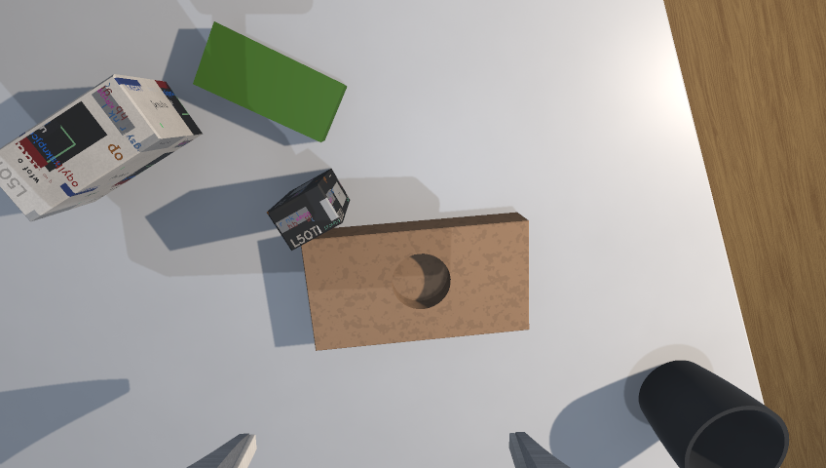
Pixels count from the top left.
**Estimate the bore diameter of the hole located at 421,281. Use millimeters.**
34

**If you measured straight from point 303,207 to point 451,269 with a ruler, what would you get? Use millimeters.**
96

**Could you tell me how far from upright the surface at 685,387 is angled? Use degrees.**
6

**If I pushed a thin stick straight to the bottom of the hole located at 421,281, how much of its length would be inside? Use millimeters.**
12

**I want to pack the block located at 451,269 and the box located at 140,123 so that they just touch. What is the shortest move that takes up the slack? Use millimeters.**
78

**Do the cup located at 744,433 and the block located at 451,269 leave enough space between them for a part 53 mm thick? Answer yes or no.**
yes

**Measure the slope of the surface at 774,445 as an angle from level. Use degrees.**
89

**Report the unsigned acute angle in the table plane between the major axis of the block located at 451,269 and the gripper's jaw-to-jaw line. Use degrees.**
4

